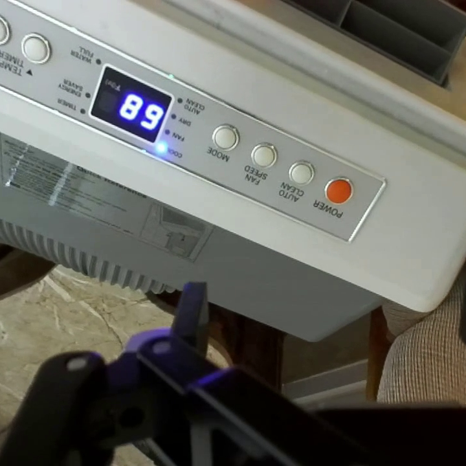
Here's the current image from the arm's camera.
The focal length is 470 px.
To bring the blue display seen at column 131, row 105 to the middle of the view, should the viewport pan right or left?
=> left
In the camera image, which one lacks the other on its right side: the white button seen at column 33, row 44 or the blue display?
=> the blue display
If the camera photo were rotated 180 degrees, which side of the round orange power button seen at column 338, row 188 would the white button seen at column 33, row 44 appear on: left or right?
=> right
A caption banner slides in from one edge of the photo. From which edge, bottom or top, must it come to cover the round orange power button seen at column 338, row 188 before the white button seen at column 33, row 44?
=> bottom
